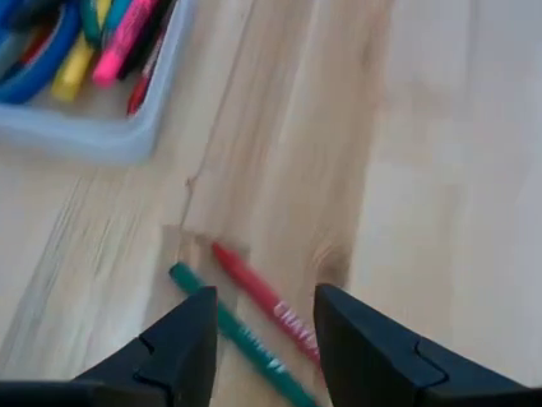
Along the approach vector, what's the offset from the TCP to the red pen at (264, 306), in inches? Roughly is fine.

2 in.

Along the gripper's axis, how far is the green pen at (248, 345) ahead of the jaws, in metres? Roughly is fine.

0.04 m.

